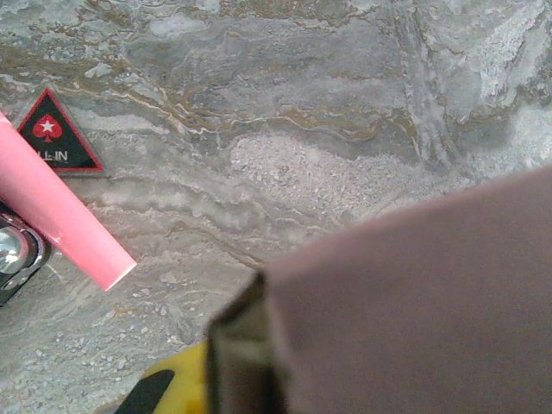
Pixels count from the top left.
1. Gust hitting the pink tube on its outward-facing side: would it move right or left in the photo?
right
2. Suppose the image is mirrored so that its left and right trade places. Is the red spade then on the right or left side?
right
